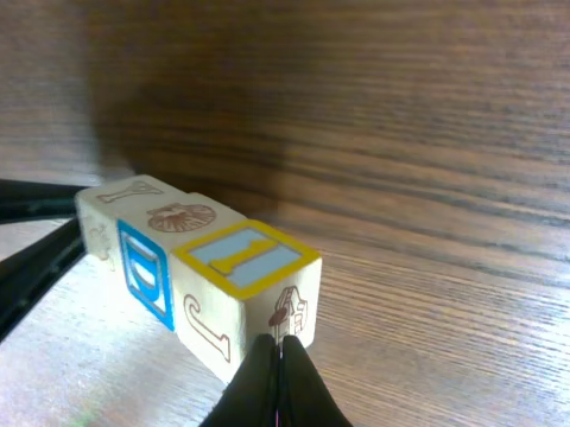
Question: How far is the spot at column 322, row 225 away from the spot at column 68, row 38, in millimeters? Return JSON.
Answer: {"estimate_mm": 123}

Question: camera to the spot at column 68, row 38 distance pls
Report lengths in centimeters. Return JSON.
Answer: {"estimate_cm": 14.8}

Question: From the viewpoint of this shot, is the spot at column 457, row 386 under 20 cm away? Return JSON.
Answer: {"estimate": true}

